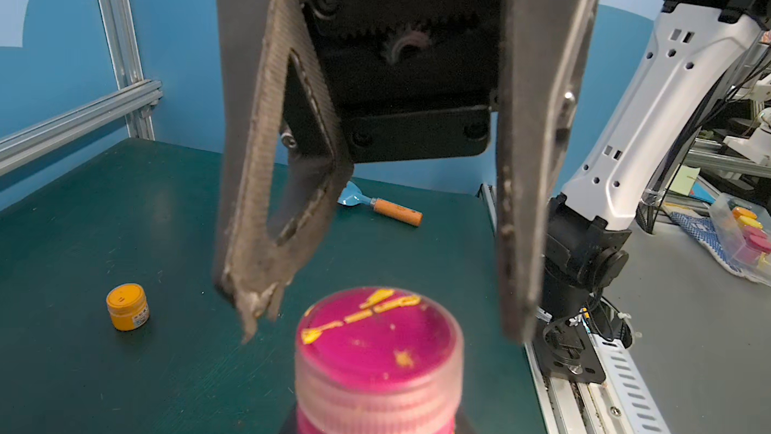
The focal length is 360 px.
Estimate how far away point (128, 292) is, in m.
0.37
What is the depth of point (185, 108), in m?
0.71
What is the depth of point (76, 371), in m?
0.33
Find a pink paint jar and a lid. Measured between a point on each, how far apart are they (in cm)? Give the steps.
Pink paint jar: pixel (378, 360), depth ≈ 6.5 cm
Lid: pixel (124, 297), depth ≈ 36.9 cm
Gap in the image plane ≈ 25.8 cm
Depth gap = 36.9 - 6.5 = 30.4 cm
Straight-line distance = sqrt(gap in the image plane^2 + depth gap^2) = sqrt(25.8^2 + 30.4^2) = 39.9 cm
